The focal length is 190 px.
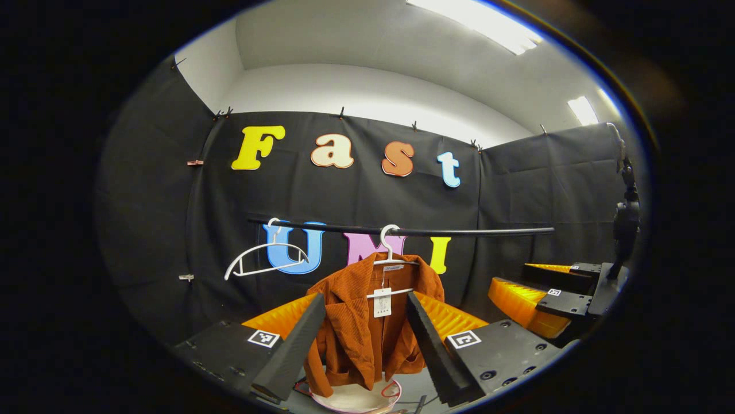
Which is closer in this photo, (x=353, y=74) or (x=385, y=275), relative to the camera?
(x=385, y=275)

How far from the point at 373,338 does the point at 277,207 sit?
0.771 m

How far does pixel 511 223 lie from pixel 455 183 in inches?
18.72

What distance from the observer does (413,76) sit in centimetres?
152.7

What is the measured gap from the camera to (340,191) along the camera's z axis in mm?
947

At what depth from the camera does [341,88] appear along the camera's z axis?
1332 mm

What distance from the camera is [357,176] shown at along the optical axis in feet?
3.203

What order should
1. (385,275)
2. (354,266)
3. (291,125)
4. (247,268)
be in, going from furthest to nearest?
1. (291,125)
2. (247,268)
3. (385,275)
4. (354,266)

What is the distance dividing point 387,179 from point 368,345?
0.901 m

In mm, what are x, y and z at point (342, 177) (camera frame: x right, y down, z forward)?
(-125, -195, 956)

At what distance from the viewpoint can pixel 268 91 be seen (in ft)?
3.851

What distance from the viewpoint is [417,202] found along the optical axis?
1.037 meters

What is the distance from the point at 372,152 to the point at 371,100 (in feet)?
2.703

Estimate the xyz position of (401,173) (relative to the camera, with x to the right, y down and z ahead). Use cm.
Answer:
(20.7, -24.0, 103.4)

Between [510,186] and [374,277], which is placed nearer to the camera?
[374,277]

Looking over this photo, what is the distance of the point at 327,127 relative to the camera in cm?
96.5

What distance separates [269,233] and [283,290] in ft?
1.103

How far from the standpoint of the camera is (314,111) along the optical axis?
974mm

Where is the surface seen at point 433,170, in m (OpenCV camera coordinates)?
(0.425, -0.279, 1.073)

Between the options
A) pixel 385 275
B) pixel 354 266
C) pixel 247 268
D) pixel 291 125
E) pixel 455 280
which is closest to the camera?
pixel 354 266

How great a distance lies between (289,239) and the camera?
828 millimetres

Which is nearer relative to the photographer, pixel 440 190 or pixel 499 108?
pixel 440 190

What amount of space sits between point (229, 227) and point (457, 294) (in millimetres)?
1479
